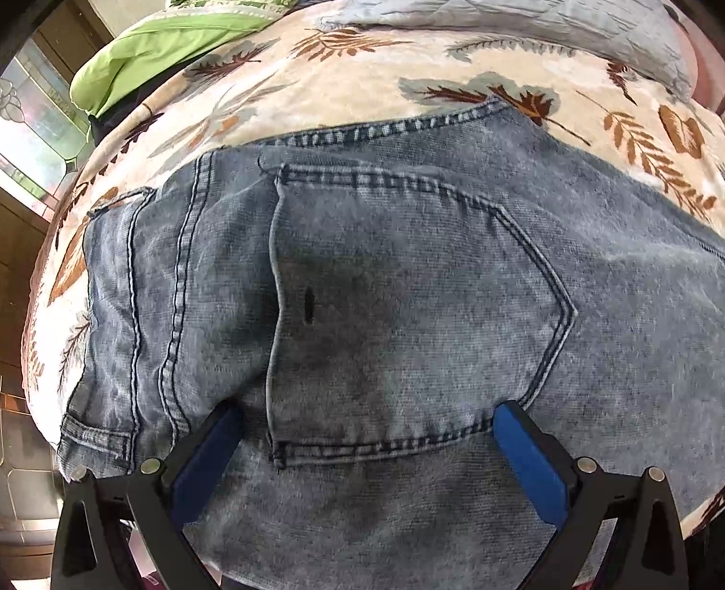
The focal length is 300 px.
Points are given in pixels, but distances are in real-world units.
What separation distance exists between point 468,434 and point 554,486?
0.048 metres

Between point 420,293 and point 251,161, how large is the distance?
0.304 feet

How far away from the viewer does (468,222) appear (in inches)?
4.61

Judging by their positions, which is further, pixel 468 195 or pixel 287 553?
pixel 468 195

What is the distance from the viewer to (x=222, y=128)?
216 mm

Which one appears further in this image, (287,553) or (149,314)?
(149,314)

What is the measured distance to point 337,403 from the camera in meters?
0.097

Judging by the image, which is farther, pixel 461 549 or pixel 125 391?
pixel 125 391

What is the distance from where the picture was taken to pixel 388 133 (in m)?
0.145

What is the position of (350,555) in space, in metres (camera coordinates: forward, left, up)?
(0.079, 0.005, -0.097)

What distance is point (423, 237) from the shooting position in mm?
110

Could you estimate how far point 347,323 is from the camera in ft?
0.332

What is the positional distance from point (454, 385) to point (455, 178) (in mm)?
91

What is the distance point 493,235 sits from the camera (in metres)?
0.119

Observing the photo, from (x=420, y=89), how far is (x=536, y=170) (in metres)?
0.132

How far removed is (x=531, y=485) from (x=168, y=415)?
5.37 inches

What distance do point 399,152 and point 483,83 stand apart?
157 mm

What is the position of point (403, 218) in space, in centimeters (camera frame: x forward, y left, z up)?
(11.0, -1.6, 2.9)

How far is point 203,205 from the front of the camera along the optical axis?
112 mm

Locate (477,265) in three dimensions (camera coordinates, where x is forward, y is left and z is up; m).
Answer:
(0.115, -0.047, 0.013)

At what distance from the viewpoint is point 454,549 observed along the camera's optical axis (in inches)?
2.96
